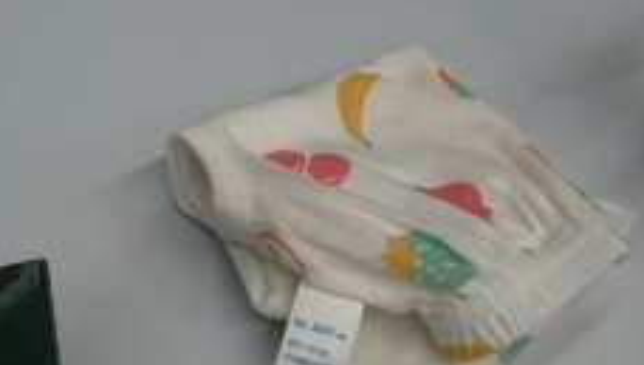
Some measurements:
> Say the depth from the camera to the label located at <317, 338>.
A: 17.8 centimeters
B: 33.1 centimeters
A
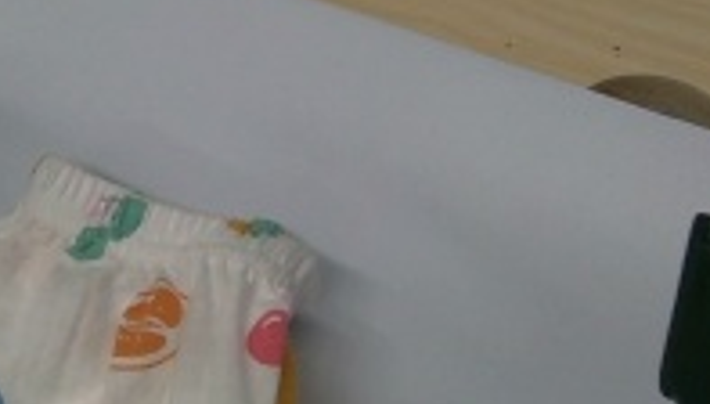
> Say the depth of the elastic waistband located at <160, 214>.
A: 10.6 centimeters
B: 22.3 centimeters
B
